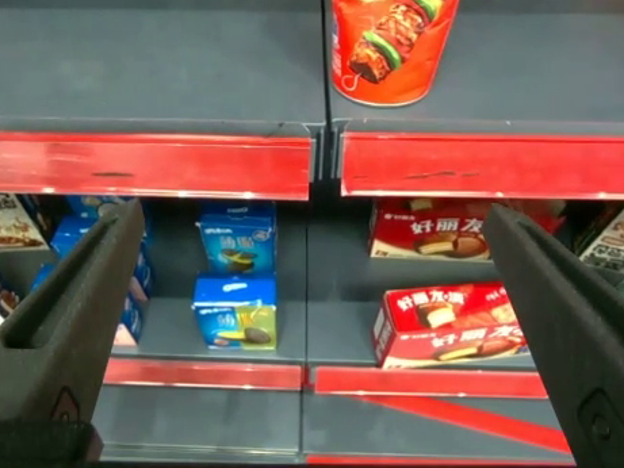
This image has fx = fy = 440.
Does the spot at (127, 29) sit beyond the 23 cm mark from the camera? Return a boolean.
True
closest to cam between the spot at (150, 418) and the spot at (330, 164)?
The spot at (330, 164)
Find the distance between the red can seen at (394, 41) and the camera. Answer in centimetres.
Around 24.8 cm
